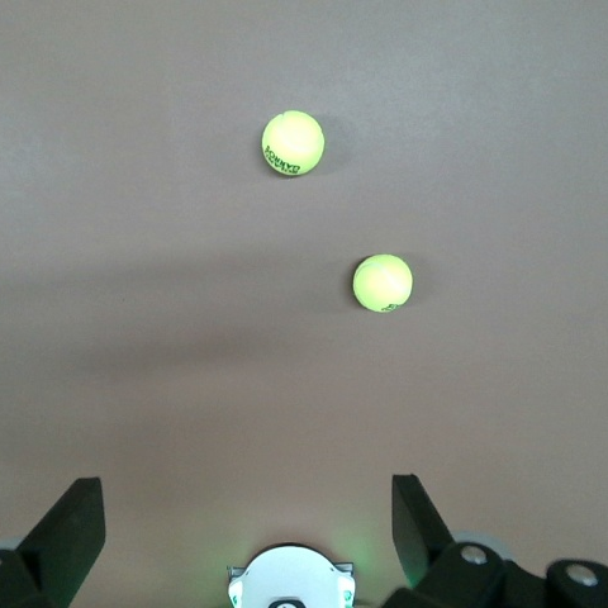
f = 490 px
1. Hey, how wide's the yellow-green tennis ball located at (x=293, y=142)?
6.5 centimeters
